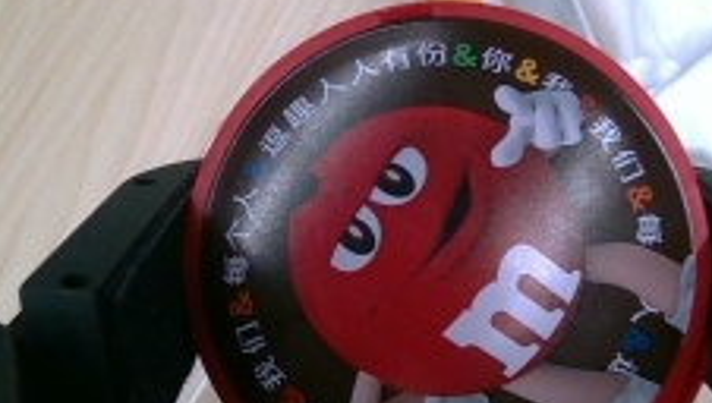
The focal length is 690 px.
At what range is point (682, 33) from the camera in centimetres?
27.0

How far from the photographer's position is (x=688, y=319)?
0.233 ft

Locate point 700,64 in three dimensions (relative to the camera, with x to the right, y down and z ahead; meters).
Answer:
(0.123, -0.049, 0.238)

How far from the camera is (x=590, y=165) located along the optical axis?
0.238 ft

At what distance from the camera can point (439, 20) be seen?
7.4cm

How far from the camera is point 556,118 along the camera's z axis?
73 mm

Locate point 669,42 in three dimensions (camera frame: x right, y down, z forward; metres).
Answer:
(0.127, -0.064, 0.271)

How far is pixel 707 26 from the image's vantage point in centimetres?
26.8

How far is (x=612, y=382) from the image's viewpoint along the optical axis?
0.233 ft

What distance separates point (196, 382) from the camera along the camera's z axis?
11.69 inches

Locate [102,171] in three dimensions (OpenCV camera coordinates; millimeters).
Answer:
(-116, -14, 319)

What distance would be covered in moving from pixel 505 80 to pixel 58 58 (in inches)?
12.04

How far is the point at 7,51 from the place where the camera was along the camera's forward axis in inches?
13.25
